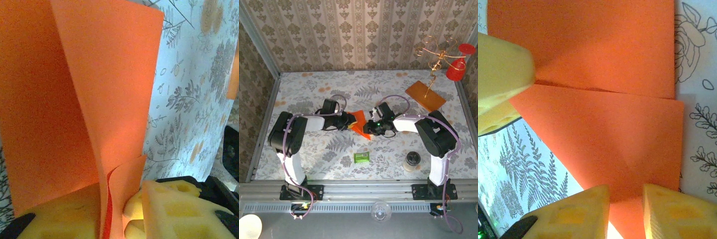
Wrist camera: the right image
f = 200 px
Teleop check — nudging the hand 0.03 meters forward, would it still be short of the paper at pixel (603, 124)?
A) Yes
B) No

B

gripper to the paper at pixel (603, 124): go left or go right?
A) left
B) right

A

